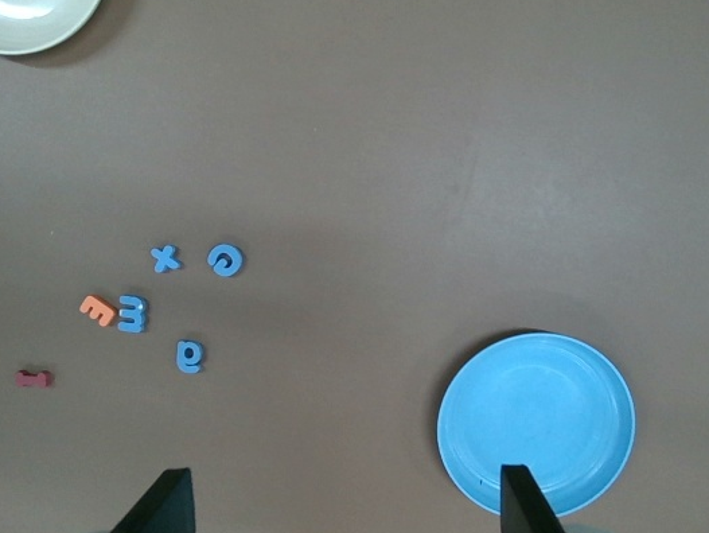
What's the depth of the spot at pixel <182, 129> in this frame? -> 52.0 cm
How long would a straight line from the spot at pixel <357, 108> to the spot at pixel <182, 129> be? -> 17.2 cm
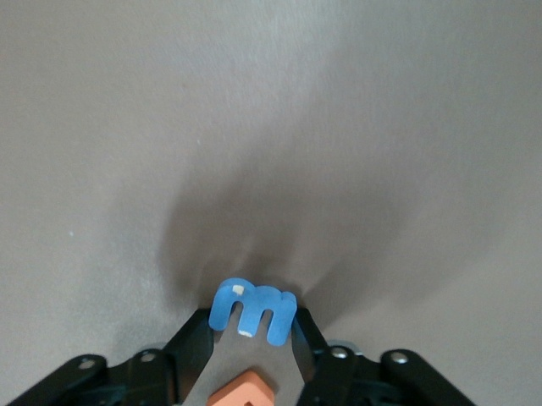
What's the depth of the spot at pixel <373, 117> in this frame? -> 13.3 cm
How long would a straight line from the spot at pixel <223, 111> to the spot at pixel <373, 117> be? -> 6.1 cm
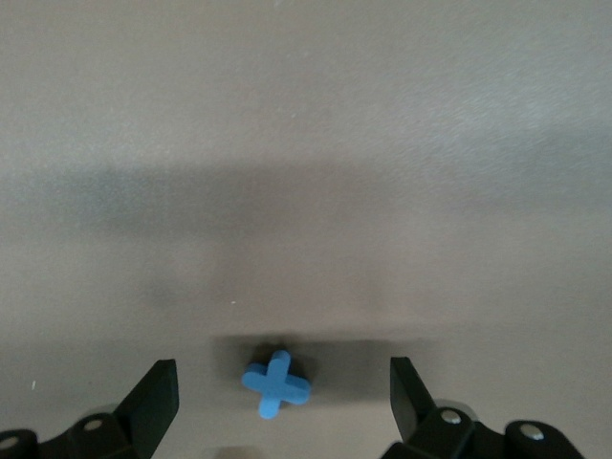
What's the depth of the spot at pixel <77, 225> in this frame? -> 16.1 cm
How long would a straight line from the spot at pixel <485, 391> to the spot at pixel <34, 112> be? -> 22.8 cm
